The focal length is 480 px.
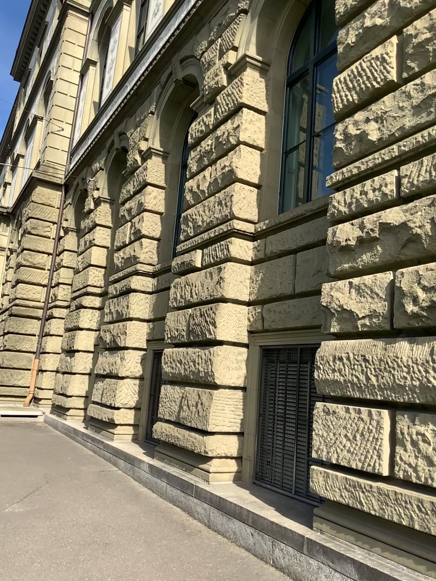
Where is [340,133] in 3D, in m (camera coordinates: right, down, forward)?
(1.13, -1.37, 4.43)

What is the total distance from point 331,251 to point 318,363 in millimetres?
972

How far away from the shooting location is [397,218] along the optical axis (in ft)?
12.0

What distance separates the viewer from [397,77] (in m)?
3.92

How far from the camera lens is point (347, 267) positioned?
4043mm

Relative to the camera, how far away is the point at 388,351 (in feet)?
11.4

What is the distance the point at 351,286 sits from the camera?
390cm

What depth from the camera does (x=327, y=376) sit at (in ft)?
12.9

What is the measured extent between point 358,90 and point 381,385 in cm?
260

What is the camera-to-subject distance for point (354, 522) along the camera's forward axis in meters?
3.52

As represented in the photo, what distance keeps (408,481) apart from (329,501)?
77 centimetres

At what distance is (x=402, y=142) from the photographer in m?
3.76

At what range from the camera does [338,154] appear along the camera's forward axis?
4426 mm

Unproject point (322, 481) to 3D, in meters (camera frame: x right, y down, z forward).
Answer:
(0.82, 1.54, 3.78)

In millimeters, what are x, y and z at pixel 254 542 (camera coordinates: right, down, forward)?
(321, 2232, 4184)
